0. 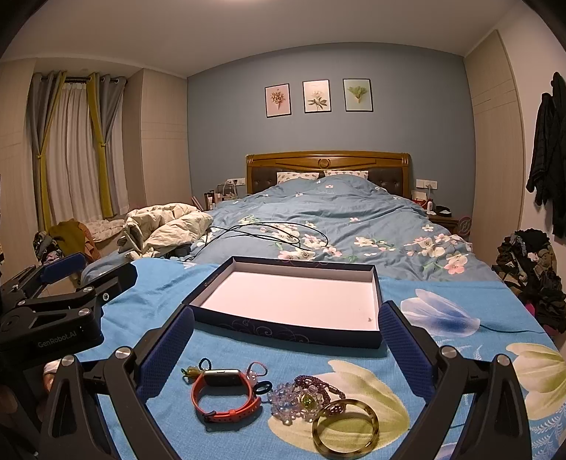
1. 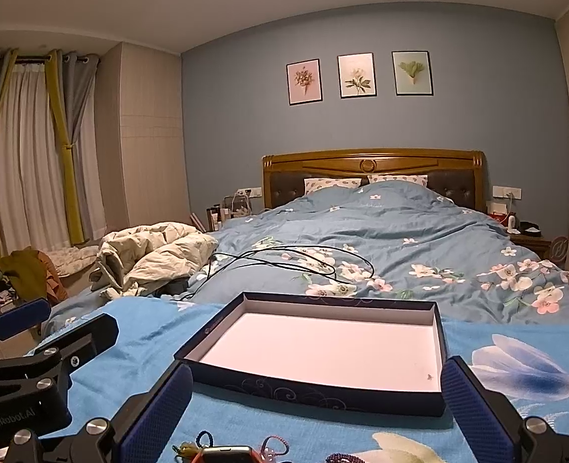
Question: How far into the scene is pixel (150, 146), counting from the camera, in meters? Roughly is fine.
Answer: About 2.6 metres.

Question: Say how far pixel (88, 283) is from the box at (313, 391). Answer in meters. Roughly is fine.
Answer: About 2.4 metres.

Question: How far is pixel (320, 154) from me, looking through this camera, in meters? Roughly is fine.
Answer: About 2.5 metres.

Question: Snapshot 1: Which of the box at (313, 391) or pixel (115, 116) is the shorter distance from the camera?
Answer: The box at (313, 391).

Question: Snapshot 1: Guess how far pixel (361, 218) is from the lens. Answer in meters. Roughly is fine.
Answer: About 1.4 metres.

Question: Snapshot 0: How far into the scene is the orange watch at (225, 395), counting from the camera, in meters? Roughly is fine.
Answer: About 0.2 metres.

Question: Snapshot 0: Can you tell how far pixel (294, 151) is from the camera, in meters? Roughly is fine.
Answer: About 2.4 metres.

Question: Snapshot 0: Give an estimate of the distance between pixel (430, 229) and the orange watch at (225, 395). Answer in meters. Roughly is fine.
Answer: About 1.1 metres.

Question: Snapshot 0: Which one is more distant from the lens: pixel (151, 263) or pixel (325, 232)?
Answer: Pixel (325, 232).

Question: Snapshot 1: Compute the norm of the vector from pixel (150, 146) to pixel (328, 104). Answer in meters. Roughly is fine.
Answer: About 1.6 metres.

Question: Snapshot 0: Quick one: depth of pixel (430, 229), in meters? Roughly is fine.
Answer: About 0.9 metres.

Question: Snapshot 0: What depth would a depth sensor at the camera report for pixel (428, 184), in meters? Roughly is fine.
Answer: About 2.1 metres.

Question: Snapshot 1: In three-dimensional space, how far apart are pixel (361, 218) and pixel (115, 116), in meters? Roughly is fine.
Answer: About 2.3 metres.

